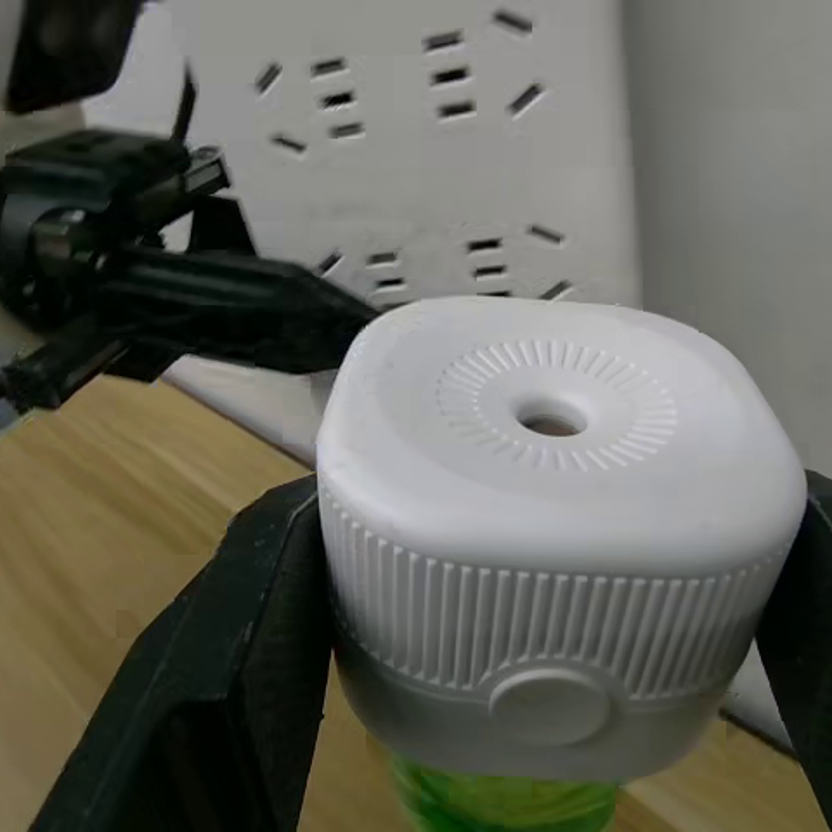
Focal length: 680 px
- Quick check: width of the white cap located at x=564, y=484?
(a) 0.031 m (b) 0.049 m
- (b)
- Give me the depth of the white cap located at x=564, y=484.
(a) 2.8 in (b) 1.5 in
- (a)
